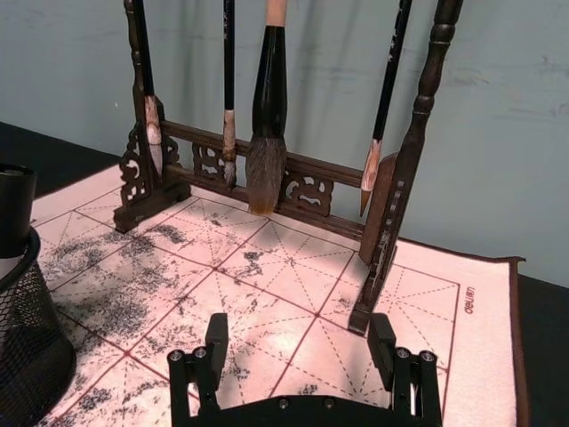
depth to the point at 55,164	19.1 inches
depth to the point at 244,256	13.3 inches
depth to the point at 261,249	13.7 inches
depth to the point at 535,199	12.4 inches
